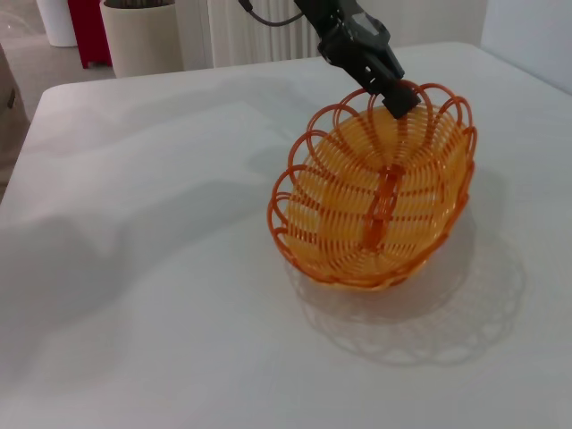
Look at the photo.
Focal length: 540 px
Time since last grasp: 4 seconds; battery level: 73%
<question>Tell me how far into the scene the spot at (75, 269) sits, measured from the camera.</question>
<answer>0.369 m</answer>
<question>How far does the camera sit from the spot at (320, 128)?</question>
<answer>0.550 m</answer>
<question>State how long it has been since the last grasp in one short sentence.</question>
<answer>It has been 4 seconds since the last grasp.</answer>
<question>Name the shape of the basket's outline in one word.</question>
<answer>Oval</answer>
<question>Looking at this photo, what's the depth of the beige pot @ (144, 30)?</question>
<answer>1.878 m</answer>
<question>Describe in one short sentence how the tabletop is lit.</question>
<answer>The tabletop is brightly lit, with soft shadows on it.</answer>
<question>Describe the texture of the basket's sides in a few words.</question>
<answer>Woven, wicker-like strands</answer>
